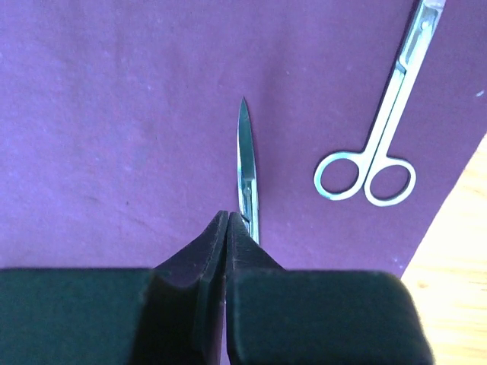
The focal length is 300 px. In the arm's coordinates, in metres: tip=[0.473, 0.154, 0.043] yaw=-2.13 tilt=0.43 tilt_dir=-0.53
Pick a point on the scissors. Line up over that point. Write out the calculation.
Scissors: at (246, 156)
Where the gripper would land: (230, 201)
Error right in the image: about 0.008 m
Error up in the image: about 0.026 m
Image right, in the arm's axes = (cos(yaw), sin(yaw)) = (cos(-2.13), sin(-2.13)) = (-0.531, -0.848)
Image up, in the arm's axes = (-sin(yaw), cos(yaw)) = (0.848, -0.531)
Move = error right * image right + error up * image up = 0.008 * (-0.531, -0.848) + 0.026 * (0.848, -0.531) = (0.018, -0.021) m
Goal = tip + move = (0.473, 0.154) + (0.018, -0.021) = (0.491, 0.133) m
Length of the move = sqrt(0.018^2 + (-0.021)^2) = 0.028 m
Lined up to begin with (within 0.02 m)? 0.028 >= 0.02, so no
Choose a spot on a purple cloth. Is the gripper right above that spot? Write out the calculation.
Purple cloth: at (122, 91)
Where the gripper would land: (230, 201)
Error right in the image: about -0.050 m
Error up in the image: about 0.059 m
Image right, in the arm's axes = (cos(yaw), sin(yaw)) = (cos(-2.13), sin(-2.13)) = (-0.531, -0.848)
Image up, in the arm's axes = (-sin(yaw), cos(yaw)) = (0.848, -0.531)
Move = error right * image right + error up * image up = -0.050 * (-0.531, -0.848) + 0.059 * (0.848, -0.531) = (0.077, 0.011) m
Goal = tip + move = (0.473, 0.154) + (0.077, 0.011) = (0.550, 0.165) m
Length of the move = sqrt(0.077^2 + 0.011^2) = 0.078 m
Lined up (within 0.02 m)? 0.078 >= 0.02, so no
